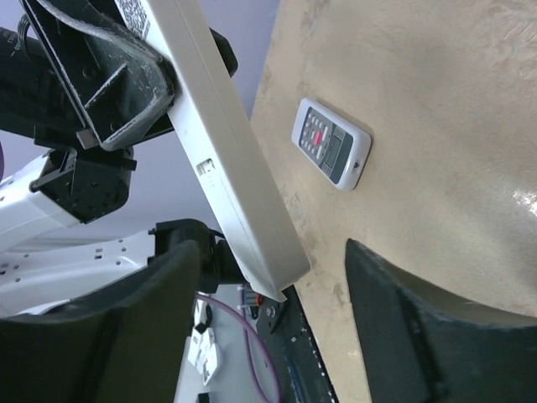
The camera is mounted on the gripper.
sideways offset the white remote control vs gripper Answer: Approximately 5.5 centimetres to the right.
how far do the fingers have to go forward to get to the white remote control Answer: 15.3 centimetres or so.
